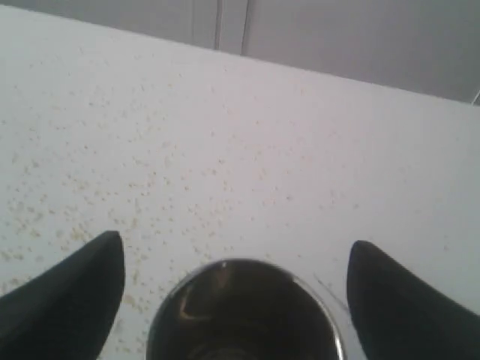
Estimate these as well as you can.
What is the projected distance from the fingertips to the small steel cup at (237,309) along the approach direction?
0.024 metres

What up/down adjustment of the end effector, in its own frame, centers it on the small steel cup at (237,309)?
0.040 metres down

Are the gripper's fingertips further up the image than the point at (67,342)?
yes

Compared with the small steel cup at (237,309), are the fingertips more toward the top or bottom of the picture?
top

